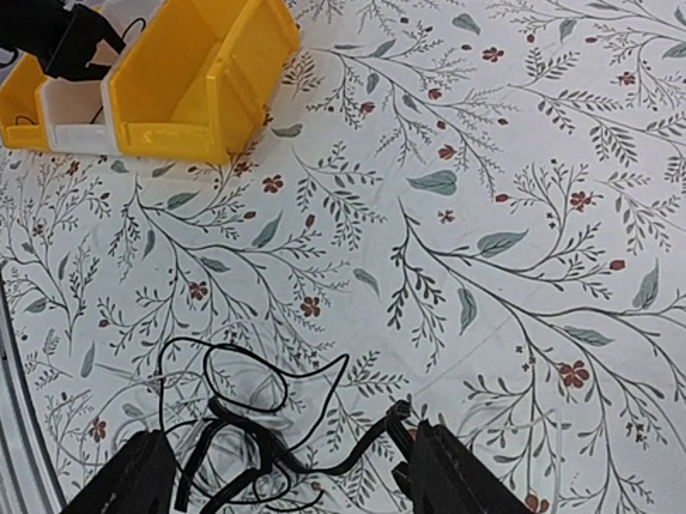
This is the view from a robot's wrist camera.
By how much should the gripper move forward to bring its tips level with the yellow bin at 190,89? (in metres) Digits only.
0.404
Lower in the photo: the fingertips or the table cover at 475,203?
The fingertips
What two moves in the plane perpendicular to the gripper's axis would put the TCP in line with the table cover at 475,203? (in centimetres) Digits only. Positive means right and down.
(+12.1, +3.3)
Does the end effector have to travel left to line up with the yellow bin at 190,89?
Yes
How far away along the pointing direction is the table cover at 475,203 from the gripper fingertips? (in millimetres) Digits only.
197
